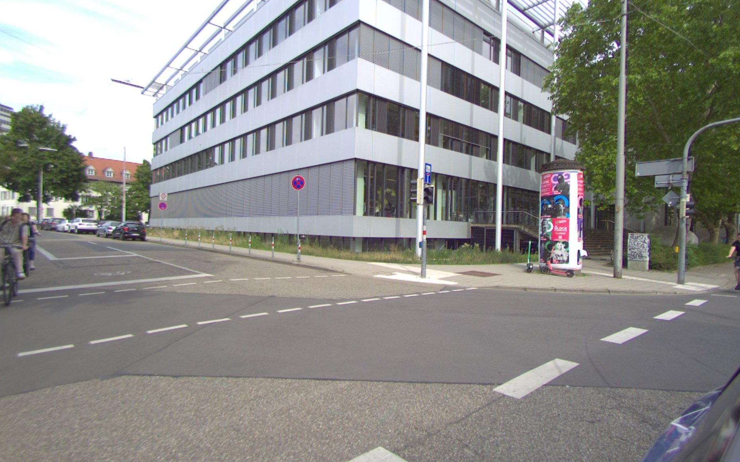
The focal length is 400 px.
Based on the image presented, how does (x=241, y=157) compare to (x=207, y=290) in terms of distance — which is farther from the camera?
(x=241, y=157)

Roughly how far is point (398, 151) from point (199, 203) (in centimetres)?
2621

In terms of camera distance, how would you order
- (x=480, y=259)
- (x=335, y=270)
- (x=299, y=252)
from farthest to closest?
(x=299, y=252) → (x=480, y=259) → (x=335, y=270)

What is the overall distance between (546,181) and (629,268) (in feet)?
21.3

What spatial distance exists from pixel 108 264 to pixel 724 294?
1911 cm

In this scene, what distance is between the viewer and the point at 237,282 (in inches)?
395

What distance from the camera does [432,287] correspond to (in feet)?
35.9

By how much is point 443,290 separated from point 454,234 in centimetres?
1823

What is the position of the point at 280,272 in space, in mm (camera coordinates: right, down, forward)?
(-2966, 1307, 13076)

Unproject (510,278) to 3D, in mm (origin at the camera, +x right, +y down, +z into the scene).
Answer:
(4546, 1464, 12875)

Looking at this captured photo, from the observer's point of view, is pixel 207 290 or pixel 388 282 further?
pixel 388 282

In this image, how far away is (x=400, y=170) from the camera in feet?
81.0

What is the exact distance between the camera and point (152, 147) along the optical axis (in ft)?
189

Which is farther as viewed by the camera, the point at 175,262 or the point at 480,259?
the point at 480,259

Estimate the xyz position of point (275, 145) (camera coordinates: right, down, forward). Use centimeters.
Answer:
(-712, -614, 2958)

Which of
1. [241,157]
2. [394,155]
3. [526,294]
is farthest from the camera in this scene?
[241,157]

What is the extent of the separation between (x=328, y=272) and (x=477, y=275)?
5.04 metres

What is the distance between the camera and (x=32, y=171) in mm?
63153

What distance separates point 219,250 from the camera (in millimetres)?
22271

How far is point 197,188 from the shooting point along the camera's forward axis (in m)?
42.2

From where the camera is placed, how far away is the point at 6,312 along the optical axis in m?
6.56

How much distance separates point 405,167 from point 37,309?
67.0 feet

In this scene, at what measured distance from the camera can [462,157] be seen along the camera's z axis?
28.4m
